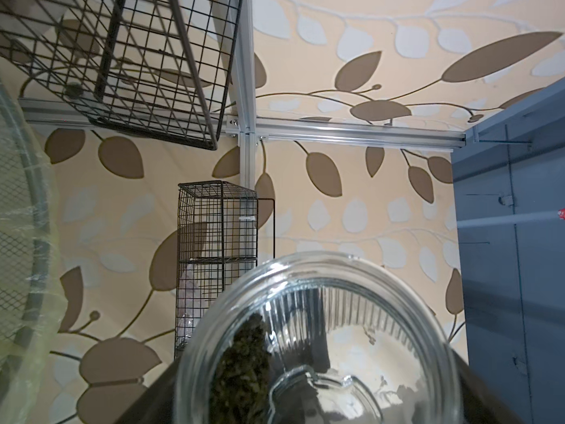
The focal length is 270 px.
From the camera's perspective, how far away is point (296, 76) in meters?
0.44

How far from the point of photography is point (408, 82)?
43.9cm

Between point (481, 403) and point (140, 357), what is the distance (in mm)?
626

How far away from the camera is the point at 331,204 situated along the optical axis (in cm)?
61.3

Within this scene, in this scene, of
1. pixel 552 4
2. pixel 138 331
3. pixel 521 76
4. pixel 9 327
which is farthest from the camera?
pixel 138 331

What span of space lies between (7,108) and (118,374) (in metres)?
0.52

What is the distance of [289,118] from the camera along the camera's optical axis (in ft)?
1.93

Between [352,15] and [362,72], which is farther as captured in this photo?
[362,72]

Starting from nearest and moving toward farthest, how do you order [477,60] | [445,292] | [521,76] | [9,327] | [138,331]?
[9,327] → [477,60] → [521,76] → [138,331] → [445,292]

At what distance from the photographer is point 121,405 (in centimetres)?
54.7

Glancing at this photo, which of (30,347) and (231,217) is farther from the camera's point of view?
(231,217)

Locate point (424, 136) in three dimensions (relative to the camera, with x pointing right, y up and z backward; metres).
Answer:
(0.349, 0.174, -0.621)

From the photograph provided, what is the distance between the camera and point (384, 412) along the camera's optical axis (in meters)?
0.08

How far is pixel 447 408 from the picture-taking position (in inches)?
2.50

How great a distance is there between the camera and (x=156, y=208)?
1.931ft

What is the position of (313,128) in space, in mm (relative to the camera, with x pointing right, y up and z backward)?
(73, 176, -602)

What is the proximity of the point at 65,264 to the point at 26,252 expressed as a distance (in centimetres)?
42.7

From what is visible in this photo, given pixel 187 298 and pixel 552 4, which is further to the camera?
pixel 187 298

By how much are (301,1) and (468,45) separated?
0.24 metres

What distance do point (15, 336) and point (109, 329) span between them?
411 mm

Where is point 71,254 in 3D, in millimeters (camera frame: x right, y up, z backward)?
(-389, -74, -569)

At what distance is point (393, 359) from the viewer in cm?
8.0

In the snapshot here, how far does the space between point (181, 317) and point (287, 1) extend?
1.394 ft
